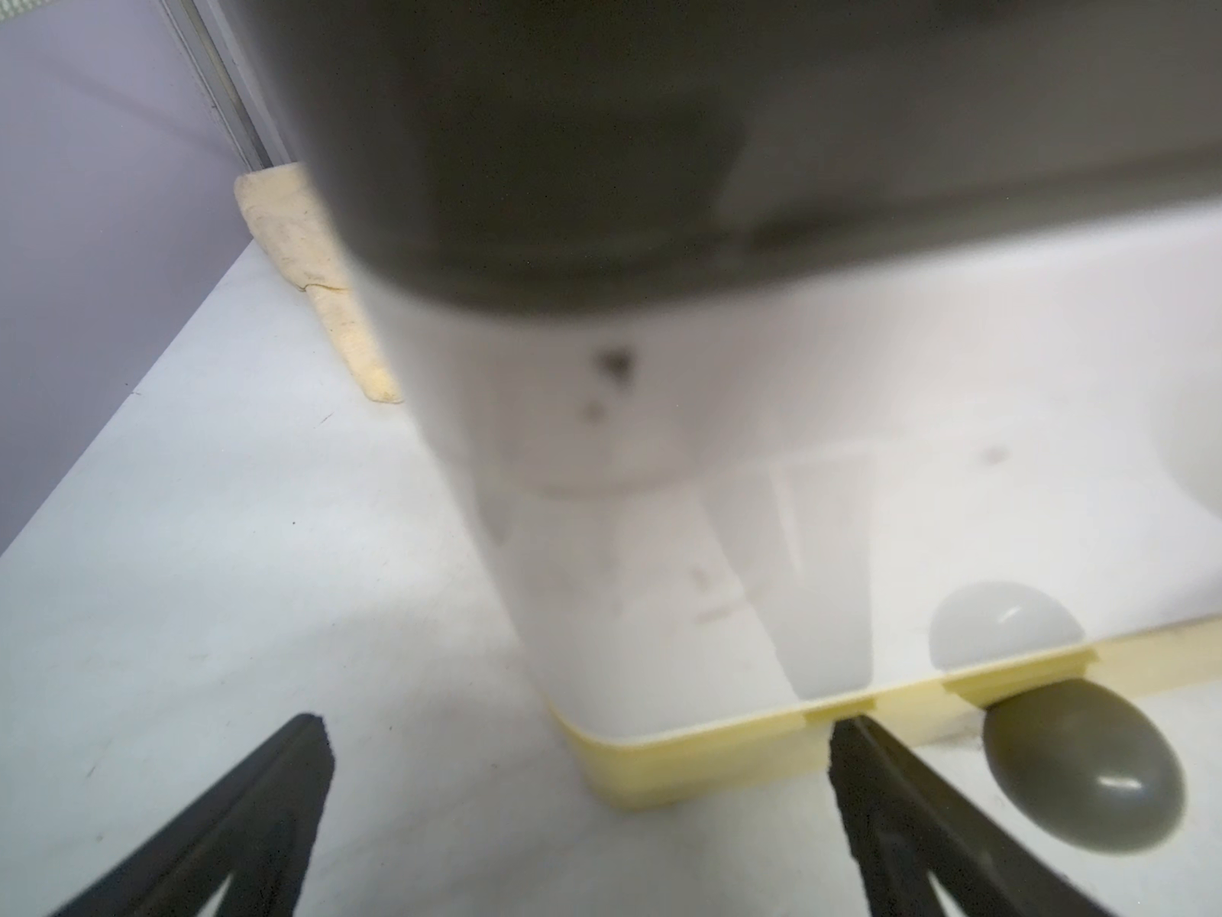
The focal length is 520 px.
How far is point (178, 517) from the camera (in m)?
0.202
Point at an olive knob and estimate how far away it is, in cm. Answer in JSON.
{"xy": [1083, 770], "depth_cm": 9.0}
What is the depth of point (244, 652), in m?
0.166
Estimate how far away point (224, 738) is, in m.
0.151
